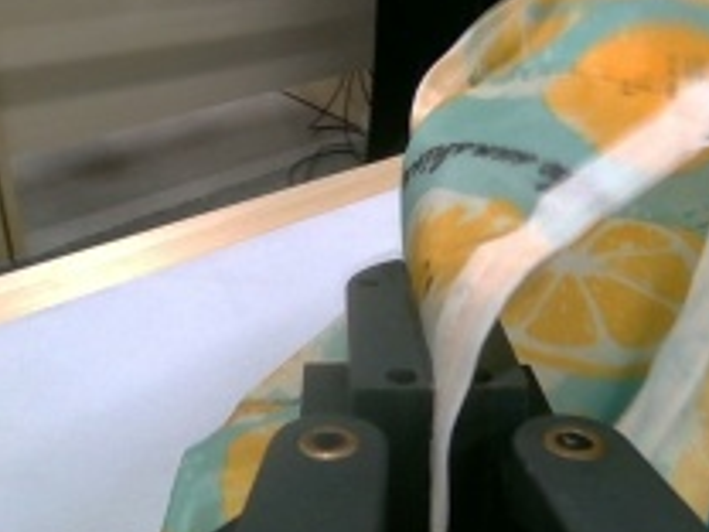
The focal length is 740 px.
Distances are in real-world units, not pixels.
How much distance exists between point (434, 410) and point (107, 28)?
1599 millimetres

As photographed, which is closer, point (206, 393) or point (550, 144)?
point (550, 144)

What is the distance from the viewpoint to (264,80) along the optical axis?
1.872 meters

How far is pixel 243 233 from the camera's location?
53.3 centimetres

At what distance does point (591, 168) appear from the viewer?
0.314 feet

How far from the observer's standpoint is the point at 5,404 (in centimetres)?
36.9

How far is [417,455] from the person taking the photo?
8.1 centimetres

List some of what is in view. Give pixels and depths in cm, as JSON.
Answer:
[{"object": "white edge strip", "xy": [458, 380], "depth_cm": 8.2}]

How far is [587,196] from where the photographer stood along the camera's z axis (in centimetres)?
9.2

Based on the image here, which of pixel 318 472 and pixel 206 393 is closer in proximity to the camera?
pixel 318 472

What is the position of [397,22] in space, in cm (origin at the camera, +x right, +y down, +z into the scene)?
(9.2, -53.3, 162.9)

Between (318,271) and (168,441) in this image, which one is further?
(318,271)

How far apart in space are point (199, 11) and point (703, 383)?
5.575 ft

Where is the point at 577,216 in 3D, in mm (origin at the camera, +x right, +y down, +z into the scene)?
(27, -6, 90)

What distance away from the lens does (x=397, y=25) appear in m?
1.632

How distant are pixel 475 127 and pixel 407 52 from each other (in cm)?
162.3

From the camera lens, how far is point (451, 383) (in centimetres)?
8.2

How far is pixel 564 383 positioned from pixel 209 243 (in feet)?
1.377
